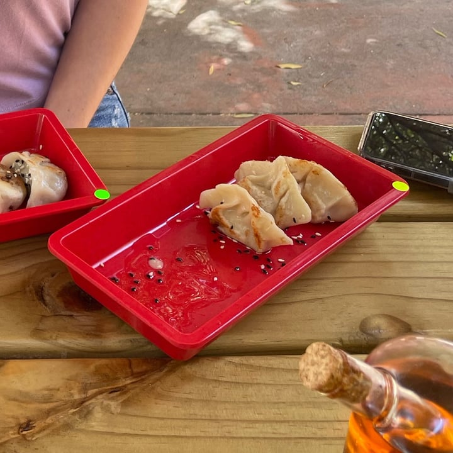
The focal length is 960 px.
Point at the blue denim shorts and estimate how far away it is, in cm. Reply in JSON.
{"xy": [111, 111], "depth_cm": 105.2}
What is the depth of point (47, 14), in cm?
93.9
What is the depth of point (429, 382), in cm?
53.4
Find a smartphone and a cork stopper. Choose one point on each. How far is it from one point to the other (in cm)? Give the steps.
Smartphone: pixel (409, 147), depth: about 82.5 cm
Cork stopper: pixel (336, 374), depth: about 49.1 cm
Difference in the image plane: about 17.6 cm
Depth difference = 82.5 - 49.1 = 33.4 cm
Total distance = sqrt(difference in the image plane^2 + depth difference^2) = sqrt(17.6^2 + 33.4^2) = 37.8 cm
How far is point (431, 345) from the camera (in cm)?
54.5
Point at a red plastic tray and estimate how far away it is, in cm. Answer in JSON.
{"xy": [197, 248], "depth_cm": 75.7}
